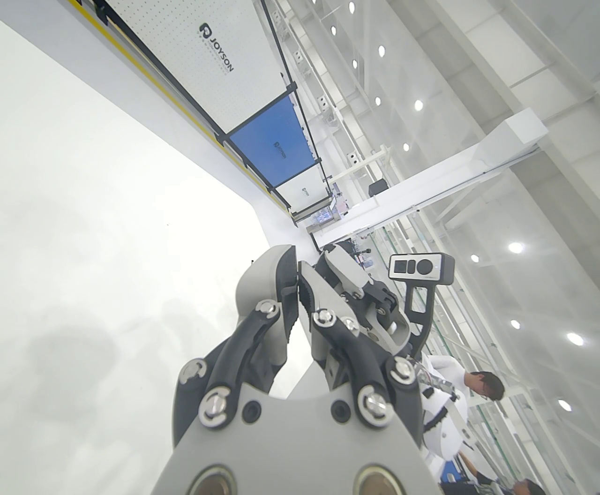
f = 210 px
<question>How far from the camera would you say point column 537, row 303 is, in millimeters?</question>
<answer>About 3049 mm.</answer>
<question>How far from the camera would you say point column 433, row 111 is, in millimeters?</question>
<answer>About 3363 mm.</answer>
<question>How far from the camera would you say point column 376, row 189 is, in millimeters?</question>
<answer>About 3685 mm.</answer>
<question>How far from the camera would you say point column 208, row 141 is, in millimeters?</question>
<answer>About 1910 mm.</answer>
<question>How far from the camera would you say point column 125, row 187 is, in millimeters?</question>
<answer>About 291 mm.</answer>
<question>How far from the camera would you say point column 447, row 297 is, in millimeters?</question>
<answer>About 4560 mm.</answer>
